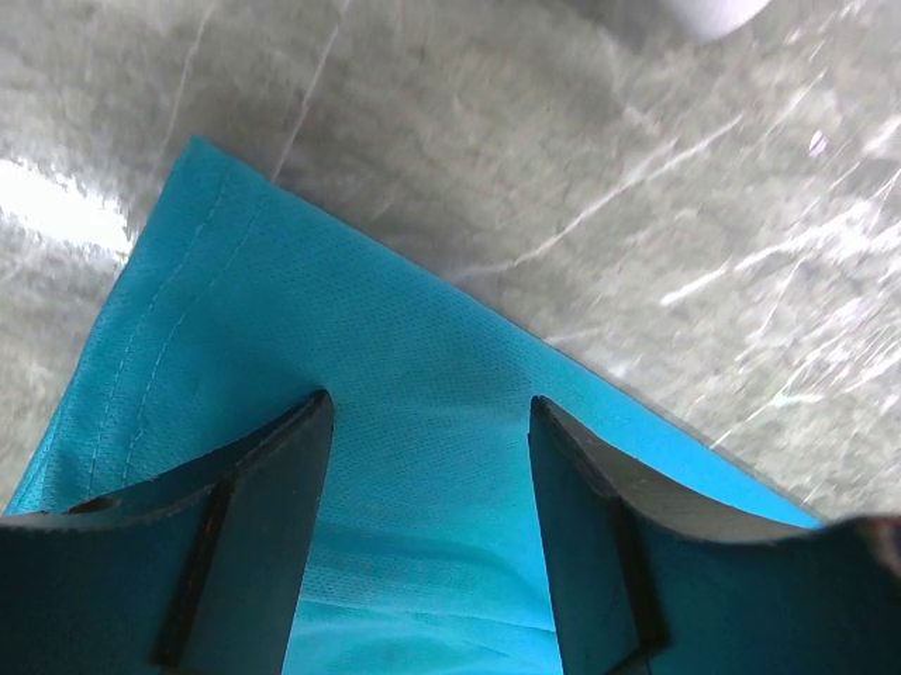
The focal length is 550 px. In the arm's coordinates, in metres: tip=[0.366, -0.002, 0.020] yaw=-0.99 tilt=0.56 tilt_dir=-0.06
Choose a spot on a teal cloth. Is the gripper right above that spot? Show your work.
Teal cloth: at (248, 303)
Where the gripper would land: (415, 387)
Offset right in the picture ≈ -0.041 m
Offset up in the picture ≈ 0.030 m
Picture right, in the arm's axes = (cos(yaw), sin(yaw)) = (cos(-0.99), sin(-0.99)) = (0.549, -0.836)
Picture up, in the arm's axes = (-sin(yaw), cos(yaw)) = (0.836, 0.549)
Move = offset right * picture right + offset up * picture up = -0.041 * (0.549, -0.836) + 0.030 * (0.836, 0.549) = (0.003, 0.051) m
Goal = tip + move = (0.366, -0.002) + (0.003, 0.051) = (0.369, 0.049) m
Length of the move = sqrt(0.003^2 + 0.051^2) = 0.051 m
Lined up (within 0.02 m)? 0.051 >= 0.02, so no
